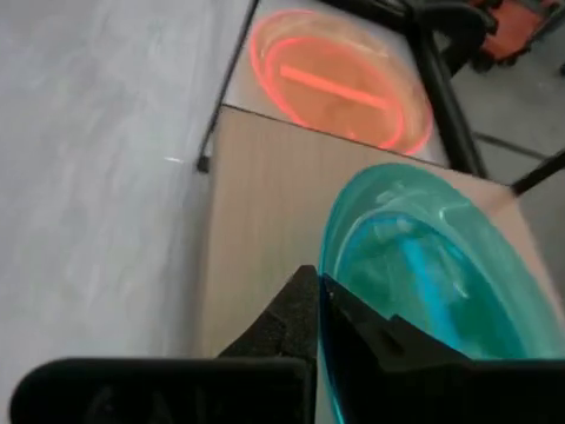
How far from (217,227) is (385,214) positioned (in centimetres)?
7.6

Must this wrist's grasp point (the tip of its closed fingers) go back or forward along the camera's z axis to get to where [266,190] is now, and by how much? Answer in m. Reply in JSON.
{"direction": "forward", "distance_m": 0.053}

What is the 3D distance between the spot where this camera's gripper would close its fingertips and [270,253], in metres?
0.040

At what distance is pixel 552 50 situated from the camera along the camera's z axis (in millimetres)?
2972

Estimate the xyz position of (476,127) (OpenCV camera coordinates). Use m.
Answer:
(0.976, -0.425, 1.940)

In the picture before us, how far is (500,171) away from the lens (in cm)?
182.8

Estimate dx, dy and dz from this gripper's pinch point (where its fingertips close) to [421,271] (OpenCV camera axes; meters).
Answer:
(0.052, 0.007, 0.057)

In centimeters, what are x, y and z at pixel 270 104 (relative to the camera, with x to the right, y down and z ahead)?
(-0.9, -7.4, 26.4)

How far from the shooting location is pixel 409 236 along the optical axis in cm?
17.2

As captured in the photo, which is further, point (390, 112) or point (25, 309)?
point (390, 112)

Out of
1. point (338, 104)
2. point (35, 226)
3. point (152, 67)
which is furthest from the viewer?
point (338, 104)

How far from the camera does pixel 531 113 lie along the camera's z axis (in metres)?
2.279

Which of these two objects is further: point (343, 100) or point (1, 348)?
point (343, 100)

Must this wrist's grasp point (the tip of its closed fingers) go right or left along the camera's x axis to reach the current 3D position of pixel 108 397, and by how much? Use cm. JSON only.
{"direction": "left", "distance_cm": 2.5}

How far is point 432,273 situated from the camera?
16.8cm

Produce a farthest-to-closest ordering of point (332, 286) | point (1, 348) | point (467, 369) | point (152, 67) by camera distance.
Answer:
point (152, 67) > point (1, 348) > point (332, 286) > point (467, 369)

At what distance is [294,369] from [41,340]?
15.0 centimetres

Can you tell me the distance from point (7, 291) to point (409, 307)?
162mm

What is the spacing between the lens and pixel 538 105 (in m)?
2.382

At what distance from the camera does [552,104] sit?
97.30 inches

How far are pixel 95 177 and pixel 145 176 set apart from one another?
0.024m

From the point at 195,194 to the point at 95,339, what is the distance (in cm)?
8.6

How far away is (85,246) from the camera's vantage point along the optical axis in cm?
16.9

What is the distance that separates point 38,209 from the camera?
0.169 meters

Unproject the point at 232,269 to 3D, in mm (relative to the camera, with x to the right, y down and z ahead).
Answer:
(-18, 21, 138)

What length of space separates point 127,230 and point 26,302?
0.166ft

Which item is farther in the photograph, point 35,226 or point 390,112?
point 390,112
